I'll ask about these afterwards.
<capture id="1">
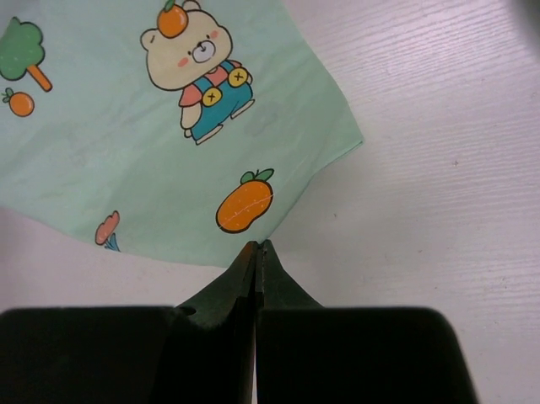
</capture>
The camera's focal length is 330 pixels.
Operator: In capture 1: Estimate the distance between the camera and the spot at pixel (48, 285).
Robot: Approximately 37.0 centimeters
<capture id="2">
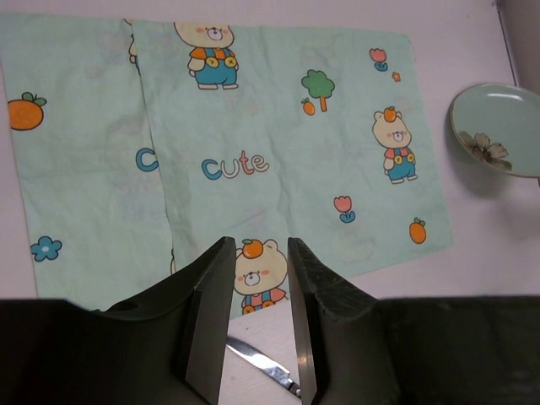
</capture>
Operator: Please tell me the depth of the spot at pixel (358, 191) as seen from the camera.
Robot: Approximately 46.9 centimeters
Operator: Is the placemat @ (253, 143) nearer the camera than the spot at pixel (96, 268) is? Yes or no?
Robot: No
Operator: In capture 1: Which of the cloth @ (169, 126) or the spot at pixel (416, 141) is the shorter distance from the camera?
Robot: The spot at pixel (416, 141)
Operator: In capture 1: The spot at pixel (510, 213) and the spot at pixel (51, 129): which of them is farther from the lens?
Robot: The spot at pixel (51, 129)
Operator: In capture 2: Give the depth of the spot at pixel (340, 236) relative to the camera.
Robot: Approximately 44.9 centimeters
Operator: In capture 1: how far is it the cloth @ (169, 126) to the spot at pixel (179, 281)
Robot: Approximately 13.9 centimeters
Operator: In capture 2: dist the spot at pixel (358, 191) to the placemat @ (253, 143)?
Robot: Approximately 16.5 centimeters
